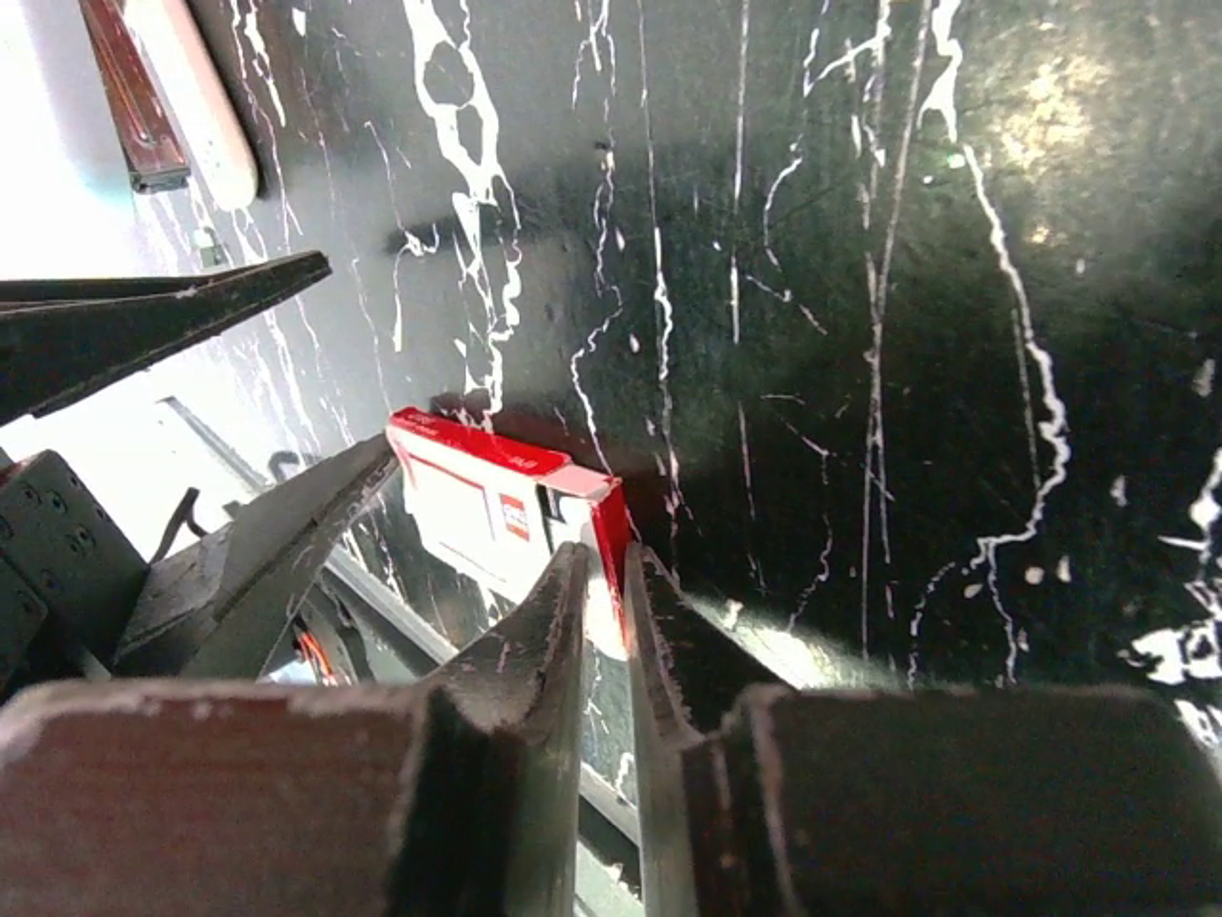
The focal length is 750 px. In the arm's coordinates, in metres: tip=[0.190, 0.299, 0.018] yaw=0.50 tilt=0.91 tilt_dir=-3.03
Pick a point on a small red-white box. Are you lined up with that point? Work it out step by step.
Small red-white box: at (493, 501)
Spot straight below the gripper: (609, 564)
Offset right in the image ~ -0.034 m
Offset up in the image ~ 0.000 m
Image right, in the arm's axes = (cos(yaw), sin(yaw)) = (cos(0.50), sin(0.50)) = (0.878, 0.479)
Image up, in the arm's axes = (-sin(yaw), cos(yaw)) = (-0.479, 0.878)
Move = offset right * image right + offset up * image up = -0.034 * (0.878, 0.479) + 0.000 * (-0.479, 0.878) = (-0.030, -0.016) m
Target = tip + move = (0.190, 0.299) + (-0.030, -0.016) = (0.160, 0.283) m
Distance to move = sqrt((-0.030)**2 + (-0.016)**2) = 0.034 m
Lined up (within 0.02 m)? 0.034 >= 0.02, so no
